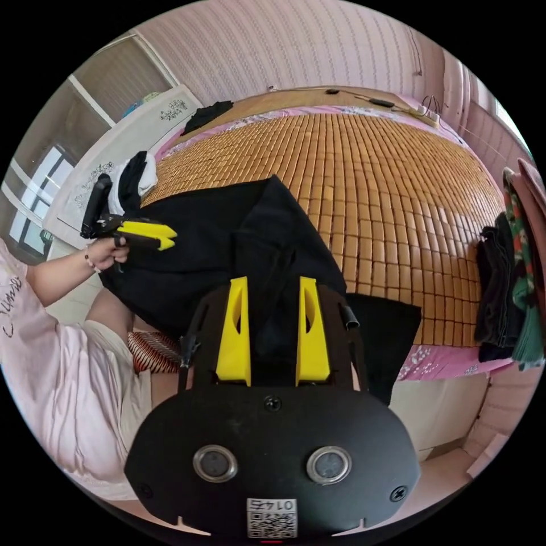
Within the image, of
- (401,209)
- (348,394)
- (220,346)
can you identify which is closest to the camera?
(348,394)

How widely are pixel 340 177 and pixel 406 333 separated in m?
0.27

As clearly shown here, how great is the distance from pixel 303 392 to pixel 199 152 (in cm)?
73.2

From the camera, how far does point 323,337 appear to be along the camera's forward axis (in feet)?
0.24

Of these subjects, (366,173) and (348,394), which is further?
(366,173)

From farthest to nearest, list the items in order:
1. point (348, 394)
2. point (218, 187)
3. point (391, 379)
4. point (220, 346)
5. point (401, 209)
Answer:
point (218, 187)
point (401, 209)
point (391, 379)
point (220, 346)
point (348, 394)

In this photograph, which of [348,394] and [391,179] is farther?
[391,179]

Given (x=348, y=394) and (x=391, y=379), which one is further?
(x=391, y=379)

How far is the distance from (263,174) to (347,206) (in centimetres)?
19.2

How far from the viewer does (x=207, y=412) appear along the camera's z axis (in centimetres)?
3.9

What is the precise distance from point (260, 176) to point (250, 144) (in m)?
0.20

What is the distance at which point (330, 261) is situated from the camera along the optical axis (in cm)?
19.4

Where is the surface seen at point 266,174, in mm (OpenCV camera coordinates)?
(-18, -217, 297)

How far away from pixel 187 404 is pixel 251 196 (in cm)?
30.6

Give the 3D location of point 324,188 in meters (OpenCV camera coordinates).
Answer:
(0.084, -0.153, 0.241)

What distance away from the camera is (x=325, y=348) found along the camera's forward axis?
0.07 metres

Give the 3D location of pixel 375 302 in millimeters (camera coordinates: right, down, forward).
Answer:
(118, 29, 167)

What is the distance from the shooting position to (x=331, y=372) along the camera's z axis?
58 mm

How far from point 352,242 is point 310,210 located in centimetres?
8.4

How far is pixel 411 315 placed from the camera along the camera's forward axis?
5.83 inches

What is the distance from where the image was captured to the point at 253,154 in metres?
0.34

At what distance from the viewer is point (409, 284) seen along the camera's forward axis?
0.16 meters

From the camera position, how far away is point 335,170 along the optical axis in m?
0.25
